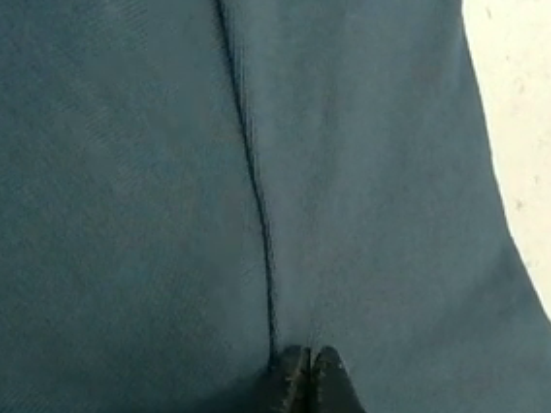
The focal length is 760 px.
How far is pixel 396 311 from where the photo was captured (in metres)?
0.168

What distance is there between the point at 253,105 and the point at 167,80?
0.018 m

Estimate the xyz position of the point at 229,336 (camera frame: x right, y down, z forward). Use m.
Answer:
(-0.008, 0.024, 0.136)

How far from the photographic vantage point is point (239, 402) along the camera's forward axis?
0.138m

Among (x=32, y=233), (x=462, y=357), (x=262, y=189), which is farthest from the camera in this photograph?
(x=462, y=357)

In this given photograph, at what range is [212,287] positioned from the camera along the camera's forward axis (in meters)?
0.134

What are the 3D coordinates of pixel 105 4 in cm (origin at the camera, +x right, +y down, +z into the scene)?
(-2.6, -3.0, 12.1)

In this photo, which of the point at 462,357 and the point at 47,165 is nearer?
the point at 47,165

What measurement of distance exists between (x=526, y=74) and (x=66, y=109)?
15.1 cm

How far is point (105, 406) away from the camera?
4.73 inches

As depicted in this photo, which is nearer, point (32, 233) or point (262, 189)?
point (32, 233)

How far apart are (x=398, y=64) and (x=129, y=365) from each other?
91 millimetres

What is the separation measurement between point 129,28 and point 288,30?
0.035 meters

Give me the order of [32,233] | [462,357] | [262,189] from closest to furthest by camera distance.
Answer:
[32,233], [262,189], [462,357]

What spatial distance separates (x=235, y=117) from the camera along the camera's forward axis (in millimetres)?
139

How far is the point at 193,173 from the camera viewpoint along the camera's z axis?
0.132 m

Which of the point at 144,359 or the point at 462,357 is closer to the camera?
the point at 144,359

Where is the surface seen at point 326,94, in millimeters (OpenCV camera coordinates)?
(11, -22, 154)

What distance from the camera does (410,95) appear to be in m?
0.174

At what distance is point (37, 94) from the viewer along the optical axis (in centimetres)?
11.3

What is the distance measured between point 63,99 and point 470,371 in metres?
0.121

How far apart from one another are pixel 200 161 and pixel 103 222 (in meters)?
0.021

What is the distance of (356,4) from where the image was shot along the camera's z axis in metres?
0.161
